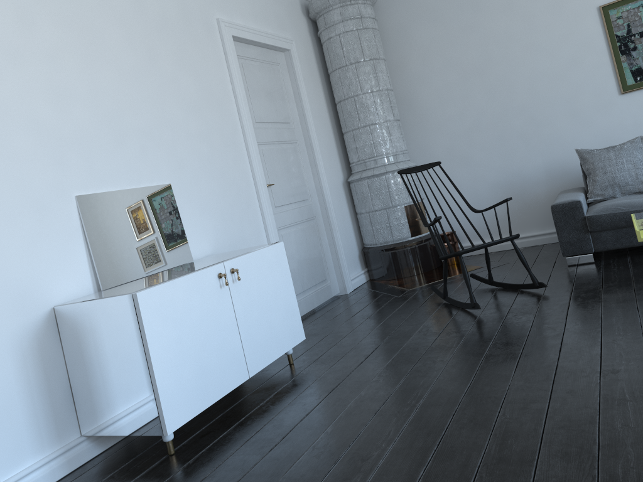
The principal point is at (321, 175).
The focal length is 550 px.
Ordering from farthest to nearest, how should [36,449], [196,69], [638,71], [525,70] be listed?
[525,70]
[638,71]
[196,69]
[36,449]

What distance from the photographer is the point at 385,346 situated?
10.7ft

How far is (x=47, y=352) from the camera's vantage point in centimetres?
253

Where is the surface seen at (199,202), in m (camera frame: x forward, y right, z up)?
(3.66, -0.81, -0.18)

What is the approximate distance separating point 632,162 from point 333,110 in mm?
2802

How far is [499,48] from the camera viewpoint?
17.6 ft

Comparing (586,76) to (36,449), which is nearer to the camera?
(36,449)

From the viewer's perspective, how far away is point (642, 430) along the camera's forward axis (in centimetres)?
175

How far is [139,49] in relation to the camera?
3483mm

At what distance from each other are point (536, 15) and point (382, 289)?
2938 mm

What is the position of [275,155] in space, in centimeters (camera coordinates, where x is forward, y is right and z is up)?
(471, -39, 16)

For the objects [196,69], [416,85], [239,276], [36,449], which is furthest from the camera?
[416,85]

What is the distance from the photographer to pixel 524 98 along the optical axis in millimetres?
5305

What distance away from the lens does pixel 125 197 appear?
10.2ft

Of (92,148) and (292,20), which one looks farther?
(292,20)

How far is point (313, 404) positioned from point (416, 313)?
4.66 ft

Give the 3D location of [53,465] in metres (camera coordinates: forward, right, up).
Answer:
(2.42, -1.18, -1.27)

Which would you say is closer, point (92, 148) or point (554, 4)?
point (92, 148)

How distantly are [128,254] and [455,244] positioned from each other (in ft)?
11.0

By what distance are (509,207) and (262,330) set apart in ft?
10.8

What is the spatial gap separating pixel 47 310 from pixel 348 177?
360cm

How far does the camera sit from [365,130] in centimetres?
541

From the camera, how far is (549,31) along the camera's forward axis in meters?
5.16
